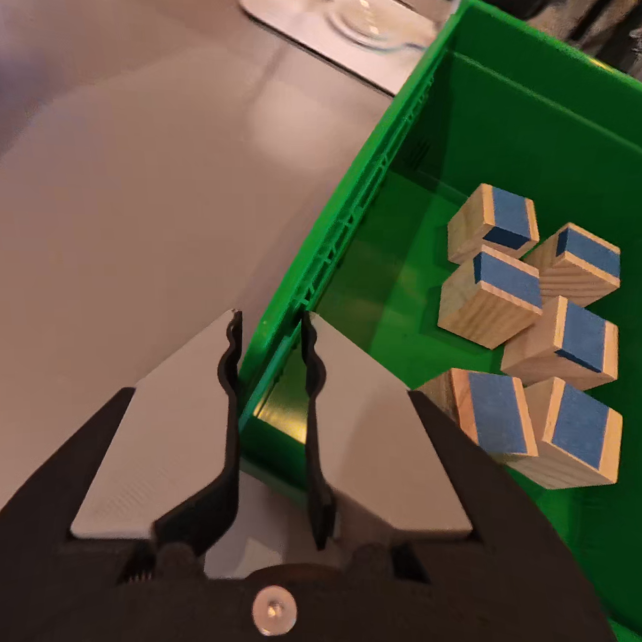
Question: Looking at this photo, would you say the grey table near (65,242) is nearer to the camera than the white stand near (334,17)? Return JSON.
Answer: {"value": true}

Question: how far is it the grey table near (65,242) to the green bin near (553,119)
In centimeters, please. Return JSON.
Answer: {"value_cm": 31.8}

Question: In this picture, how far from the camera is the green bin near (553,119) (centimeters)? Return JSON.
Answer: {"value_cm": 28.4}

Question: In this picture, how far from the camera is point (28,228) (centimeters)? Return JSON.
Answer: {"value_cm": 20.0}

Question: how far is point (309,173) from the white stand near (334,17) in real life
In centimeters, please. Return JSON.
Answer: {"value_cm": 21.8}

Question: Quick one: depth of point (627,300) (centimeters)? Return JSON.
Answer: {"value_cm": 28.5}

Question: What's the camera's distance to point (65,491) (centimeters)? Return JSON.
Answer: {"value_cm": 6.1}

